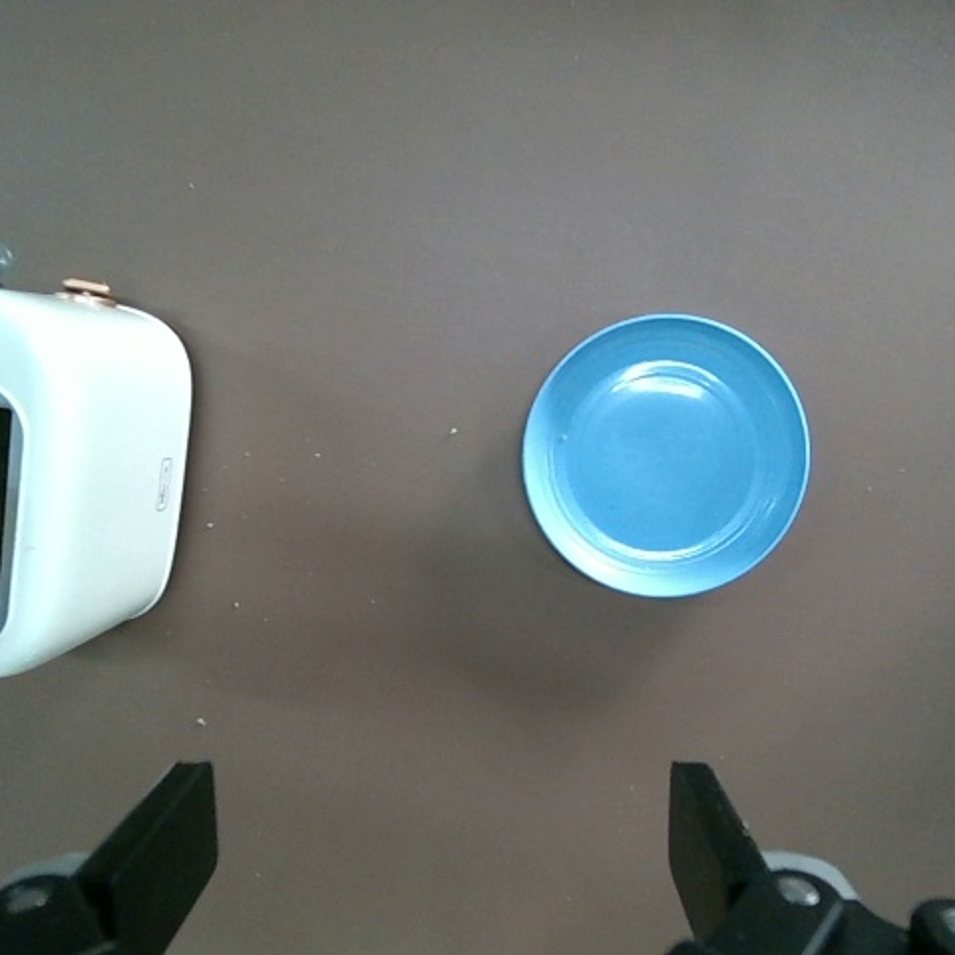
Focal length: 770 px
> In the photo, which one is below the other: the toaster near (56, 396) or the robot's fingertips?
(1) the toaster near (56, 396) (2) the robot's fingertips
(2) the robot's fingertips
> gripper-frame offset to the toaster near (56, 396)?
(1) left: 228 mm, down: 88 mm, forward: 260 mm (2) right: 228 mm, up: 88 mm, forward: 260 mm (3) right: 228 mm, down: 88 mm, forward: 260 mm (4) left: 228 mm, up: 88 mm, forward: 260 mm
(4) left: 228 mm, up: 88 mm, forward: 260 mm
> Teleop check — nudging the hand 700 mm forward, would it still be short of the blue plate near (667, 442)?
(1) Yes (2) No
(2) No
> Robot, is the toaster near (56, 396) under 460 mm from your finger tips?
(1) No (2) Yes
(2) Yes
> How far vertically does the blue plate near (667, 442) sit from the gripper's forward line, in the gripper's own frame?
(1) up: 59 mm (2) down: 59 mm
(1) up: 59 mm
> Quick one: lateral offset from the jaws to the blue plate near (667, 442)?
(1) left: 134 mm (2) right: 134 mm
(2) right: 134 mm
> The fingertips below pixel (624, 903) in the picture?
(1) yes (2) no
(2) no
